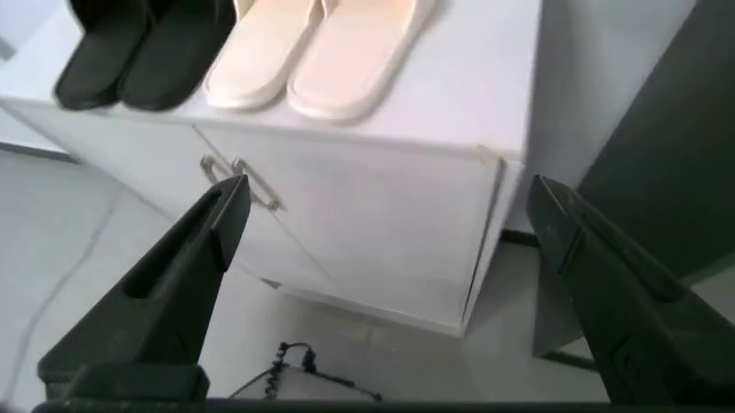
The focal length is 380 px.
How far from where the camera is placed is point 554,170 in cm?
74.6

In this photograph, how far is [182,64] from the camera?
1.271 ft
